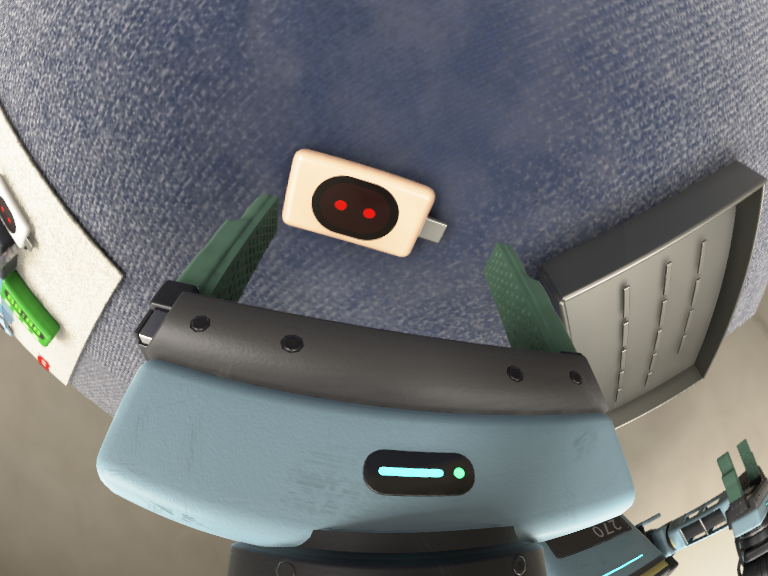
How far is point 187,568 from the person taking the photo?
1.183 metres

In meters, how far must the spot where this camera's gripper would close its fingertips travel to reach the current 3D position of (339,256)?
0.083

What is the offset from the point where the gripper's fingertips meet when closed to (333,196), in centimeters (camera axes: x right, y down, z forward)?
(-3.3, -2.9, 3.1)

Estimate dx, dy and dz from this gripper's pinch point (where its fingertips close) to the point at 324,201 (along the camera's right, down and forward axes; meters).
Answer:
(-0.039, -0.027, 0.033)

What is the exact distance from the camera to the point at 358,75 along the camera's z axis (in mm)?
146

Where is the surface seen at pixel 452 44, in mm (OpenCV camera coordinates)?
(38, -137, 133)

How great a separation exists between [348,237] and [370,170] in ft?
0.155

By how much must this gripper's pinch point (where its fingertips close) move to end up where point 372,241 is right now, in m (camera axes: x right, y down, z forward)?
(-0.010, -0.004, 0.051)

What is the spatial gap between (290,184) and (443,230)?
0.337 ft

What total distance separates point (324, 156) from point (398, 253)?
80 millimetres

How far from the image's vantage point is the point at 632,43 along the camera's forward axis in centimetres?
11.0

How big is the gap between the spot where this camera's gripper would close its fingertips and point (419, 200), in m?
0.046

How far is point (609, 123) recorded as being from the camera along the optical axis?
0.150 m

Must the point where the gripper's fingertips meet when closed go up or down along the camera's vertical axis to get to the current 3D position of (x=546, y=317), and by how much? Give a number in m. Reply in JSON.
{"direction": "down", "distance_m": 0.038}

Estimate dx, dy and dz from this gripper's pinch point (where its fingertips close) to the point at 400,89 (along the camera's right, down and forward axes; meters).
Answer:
(0.007, -0.087, 0.001)

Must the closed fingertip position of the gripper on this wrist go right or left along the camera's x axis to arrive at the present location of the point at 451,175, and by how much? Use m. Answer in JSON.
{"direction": "right", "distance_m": 0.041}

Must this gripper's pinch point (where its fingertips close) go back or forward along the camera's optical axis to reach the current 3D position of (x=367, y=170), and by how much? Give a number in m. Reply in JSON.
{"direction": "forward", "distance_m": 0.023}

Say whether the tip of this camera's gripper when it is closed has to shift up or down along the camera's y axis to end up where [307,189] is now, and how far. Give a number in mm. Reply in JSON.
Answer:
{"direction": "up", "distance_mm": 34}

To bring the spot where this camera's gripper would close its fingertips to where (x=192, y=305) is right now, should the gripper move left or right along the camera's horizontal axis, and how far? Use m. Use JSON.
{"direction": "left", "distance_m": 0.045}

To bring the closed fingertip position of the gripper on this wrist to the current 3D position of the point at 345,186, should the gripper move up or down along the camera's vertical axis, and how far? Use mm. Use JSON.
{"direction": "up", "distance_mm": 34}
